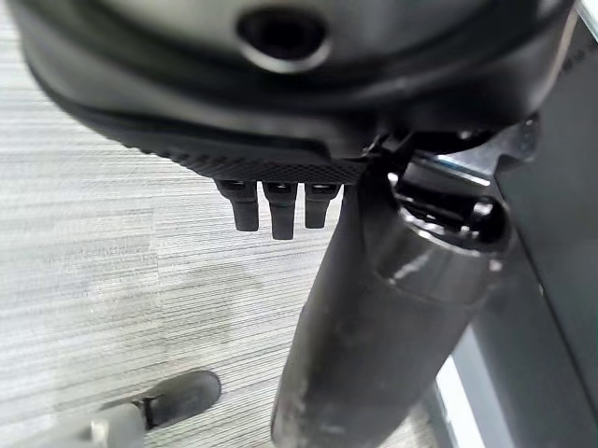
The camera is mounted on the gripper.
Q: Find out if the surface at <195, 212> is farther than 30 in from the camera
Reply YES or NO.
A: NO
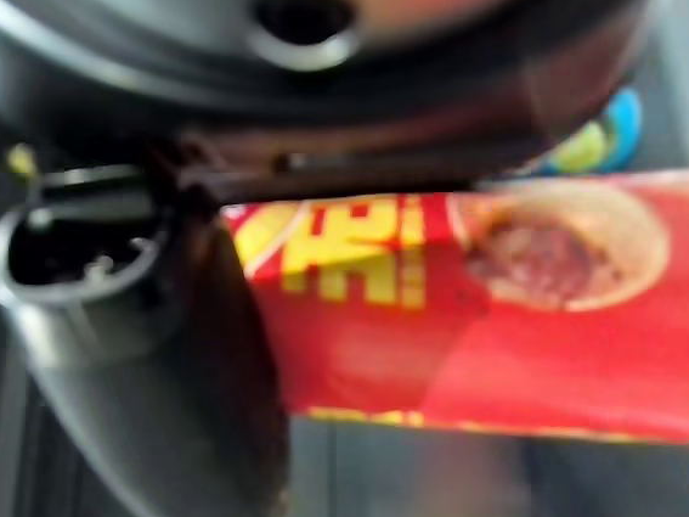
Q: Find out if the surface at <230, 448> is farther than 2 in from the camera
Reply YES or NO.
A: YES
